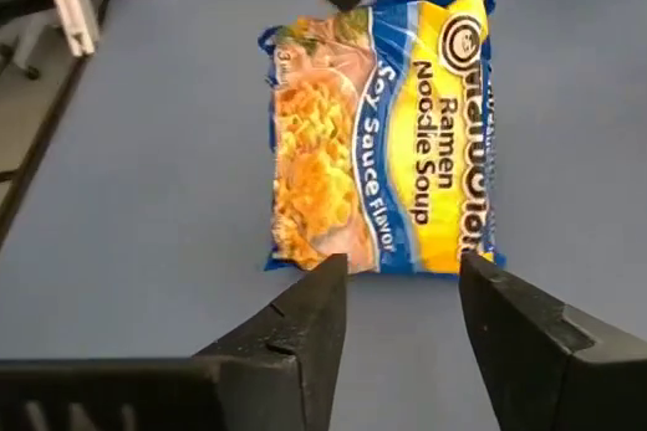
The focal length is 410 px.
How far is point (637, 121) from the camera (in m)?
0.23
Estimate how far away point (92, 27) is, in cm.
37.9
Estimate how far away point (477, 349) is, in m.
0.10
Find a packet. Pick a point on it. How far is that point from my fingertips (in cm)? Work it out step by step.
Where the fingertips would meet: pixel (415, 277), depth ≈ 10.9 cm
Packet: pixel (383, 133), depth ≈ 16.5 cm
Forward = object depth - fingertip depth = 16.5 - 10.9 = 5.6 cm
Right of the fingertips ≈ -0.7 cm
Down from the fingertips ≈ -4.9 cm
Distance = sqrt(forward^2 + right^2 + down^2) = sqrt(5.6^2 + (-0.7)^2 + (-4.9)^2) = 7.5 cm
